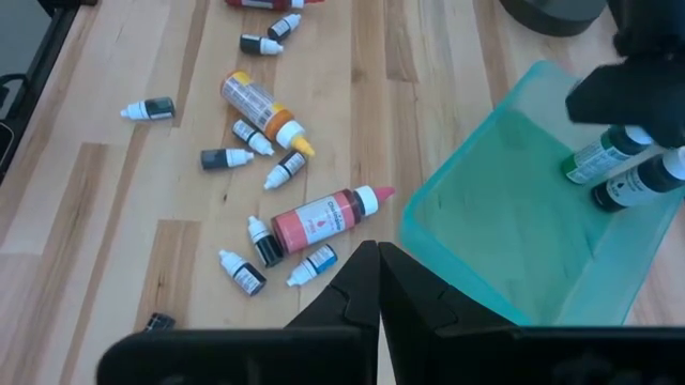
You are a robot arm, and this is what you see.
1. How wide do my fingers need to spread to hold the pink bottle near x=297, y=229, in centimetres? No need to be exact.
3 centimeters.
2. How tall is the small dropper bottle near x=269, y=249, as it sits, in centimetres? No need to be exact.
2 centimeters.
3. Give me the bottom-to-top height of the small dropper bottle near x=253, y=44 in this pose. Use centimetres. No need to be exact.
2 centimeters.
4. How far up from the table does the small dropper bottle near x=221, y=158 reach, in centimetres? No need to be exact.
2 centimeters.
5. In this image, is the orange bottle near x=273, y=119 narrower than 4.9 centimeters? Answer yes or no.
Yes.
